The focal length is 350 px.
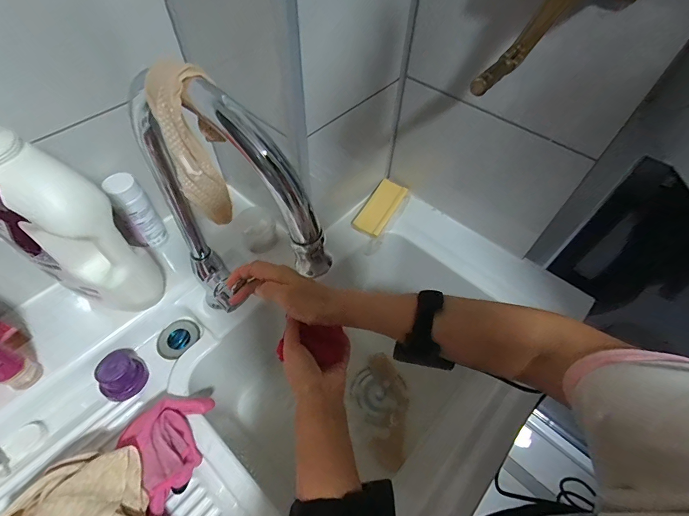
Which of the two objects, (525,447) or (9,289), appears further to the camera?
(525,447)

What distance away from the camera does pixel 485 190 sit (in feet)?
2.043

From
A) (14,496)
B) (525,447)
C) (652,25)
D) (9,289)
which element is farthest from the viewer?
(525,447)

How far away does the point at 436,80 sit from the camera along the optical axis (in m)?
0.645

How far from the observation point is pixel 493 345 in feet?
1.090

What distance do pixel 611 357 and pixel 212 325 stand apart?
0.499 m

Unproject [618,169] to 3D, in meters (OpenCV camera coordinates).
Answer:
(0.439, -0.143, 0.567)

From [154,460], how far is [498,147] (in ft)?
2.027

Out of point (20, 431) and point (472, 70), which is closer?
point (20, 431)

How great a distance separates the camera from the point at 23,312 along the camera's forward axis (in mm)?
523

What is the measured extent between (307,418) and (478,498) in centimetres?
25.5

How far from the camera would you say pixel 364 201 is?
0.671 metres

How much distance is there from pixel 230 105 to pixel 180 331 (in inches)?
17.91

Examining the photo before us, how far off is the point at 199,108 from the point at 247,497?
0.432 m

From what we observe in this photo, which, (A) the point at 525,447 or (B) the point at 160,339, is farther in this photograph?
(A) the point at 525,447

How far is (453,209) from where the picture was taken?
69.0 centimetres

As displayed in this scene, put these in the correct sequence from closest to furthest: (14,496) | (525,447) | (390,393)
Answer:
(14,496), (390,393), (525,447)

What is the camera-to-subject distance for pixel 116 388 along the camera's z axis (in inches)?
19.18

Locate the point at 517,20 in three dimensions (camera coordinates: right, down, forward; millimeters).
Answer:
(211, -291, 432)

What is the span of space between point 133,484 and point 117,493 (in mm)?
16

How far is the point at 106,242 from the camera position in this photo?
40.0cm

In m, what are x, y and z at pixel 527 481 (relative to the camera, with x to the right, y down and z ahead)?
(0.579, 0.710, 1.122)

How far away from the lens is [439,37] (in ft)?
1.841
